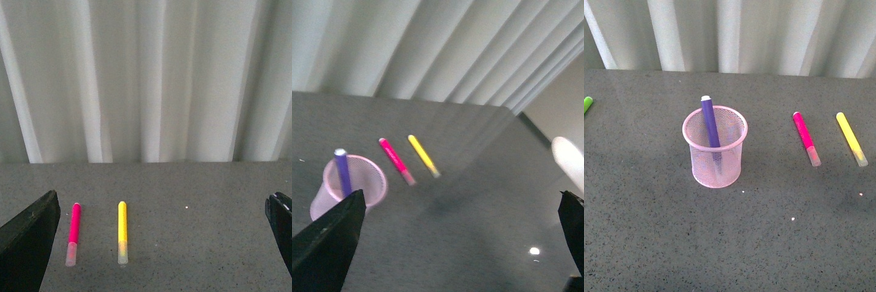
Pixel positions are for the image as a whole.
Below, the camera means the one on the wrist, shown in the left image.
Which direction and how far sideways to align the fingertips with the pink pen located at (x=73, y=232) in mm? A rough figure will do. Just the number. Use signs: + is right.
-121
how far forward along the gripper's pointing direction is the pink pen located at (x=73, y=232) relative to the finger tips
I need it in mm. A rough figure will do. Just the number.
224
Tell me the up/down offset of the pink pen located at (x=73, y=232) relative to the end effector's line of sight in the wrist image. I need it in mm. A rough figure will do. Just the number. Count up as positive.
-284
